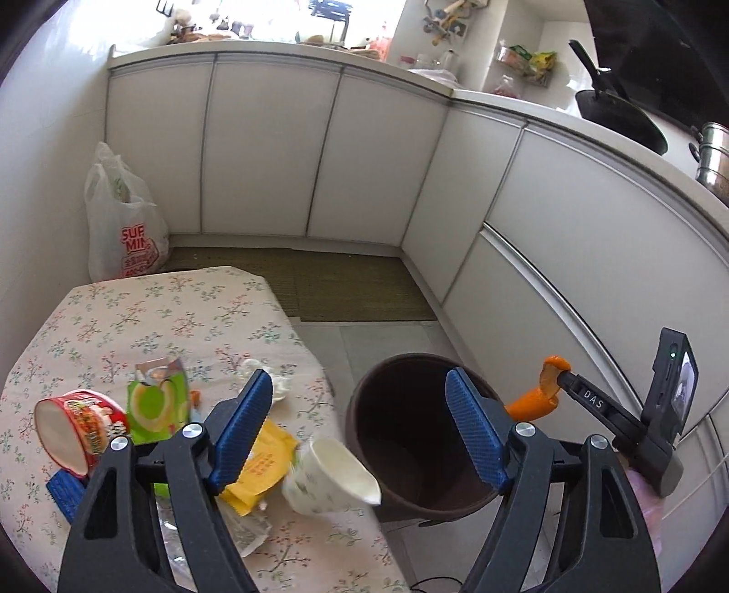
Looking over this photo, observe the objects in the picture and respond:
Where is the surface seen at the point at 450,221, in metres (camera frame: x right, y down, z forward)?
(0.295, -0.263, 0.855)

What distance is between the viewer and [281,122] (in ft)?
2.40

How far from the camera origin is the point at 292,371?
394mm

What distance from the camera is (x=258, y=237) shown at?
100.9 centimetres

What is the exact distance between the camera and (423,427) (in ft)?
1.73

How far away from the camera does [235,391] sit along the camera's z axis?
13.34 inches

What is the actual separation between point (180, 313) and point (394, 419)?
45.4 cm

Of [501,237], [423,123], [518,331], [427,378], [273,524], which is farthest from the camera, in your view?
[423,123]

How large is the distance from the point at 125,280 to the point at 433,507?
73.6 cm

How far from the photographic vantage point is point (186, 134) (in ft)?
2.13

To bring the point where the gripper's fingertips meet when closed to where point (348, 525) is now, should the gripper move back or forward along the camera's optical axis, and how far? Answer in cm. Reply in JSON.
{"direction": "forward", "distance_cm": 11.1}

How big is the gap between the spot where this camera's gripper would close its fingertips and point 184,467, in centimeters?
9.1

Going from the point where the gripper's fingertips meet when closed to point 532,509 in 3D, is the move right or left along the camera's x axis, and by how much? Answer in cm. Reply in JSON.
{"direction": "right", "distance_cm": 4.1}

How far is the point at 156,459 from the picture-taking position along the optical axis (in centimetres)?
5.2

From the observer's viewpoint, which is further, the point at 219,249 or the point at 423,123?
the point at 219,249

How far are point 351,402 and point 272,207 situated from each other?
0.81m

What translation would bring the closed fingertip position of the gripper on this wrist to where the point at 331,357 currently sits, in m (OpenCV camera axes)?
(-0.076, 0.116, 0.627)

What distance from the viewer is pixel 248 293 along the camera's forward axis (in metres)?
0.49

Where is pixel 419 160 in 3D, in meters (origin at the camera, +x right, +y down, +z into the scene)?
(0.224, -0.527, 0.933)

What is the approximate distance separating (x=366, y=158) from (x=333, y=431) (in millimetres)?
870

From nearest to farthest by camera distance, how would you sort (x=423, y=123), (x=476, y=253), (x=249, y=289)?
(x=249, y=289) → (x=476, y=253) → (x=423, y=123)

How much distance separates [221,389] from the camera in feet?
1.10

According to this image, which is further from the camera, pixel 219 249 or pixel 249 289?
pixel 219 249

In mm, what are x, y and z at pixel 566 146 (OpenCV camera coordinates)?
(457, -346, 423)

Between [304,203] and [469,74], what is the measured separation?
111.0 cm

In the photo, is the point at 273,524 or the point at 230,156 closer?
the point at 273,524

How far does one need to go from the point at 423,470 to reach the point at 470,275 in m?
0.54
